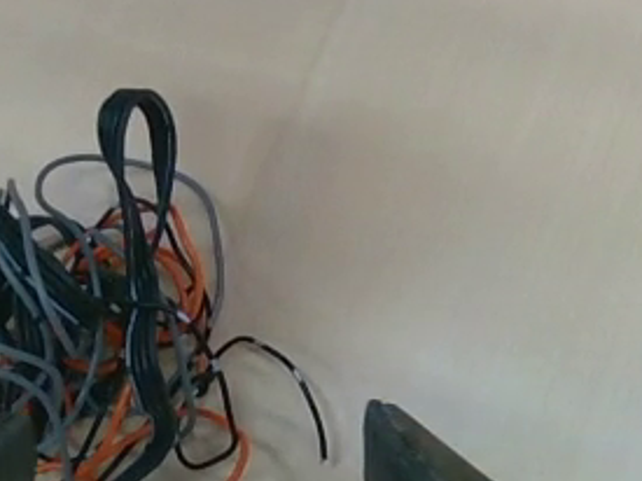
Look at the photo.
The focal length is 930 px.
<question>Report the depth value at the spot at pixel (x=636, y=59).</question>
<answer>9.0in</answer>
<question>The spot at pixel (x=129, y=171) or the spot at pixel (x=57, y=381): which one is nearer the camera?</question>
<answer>the spot at pixel (x=57, y=381)</answer>
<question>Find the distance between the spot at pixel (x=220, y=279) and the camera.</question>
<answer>9.3in</answer>
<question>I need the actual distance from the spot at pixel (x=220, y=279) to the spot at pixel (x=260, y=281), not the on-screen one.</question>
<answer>0.4in</answer>
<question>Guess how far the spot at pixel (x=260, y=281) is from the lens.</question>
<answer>9.2in</answer>
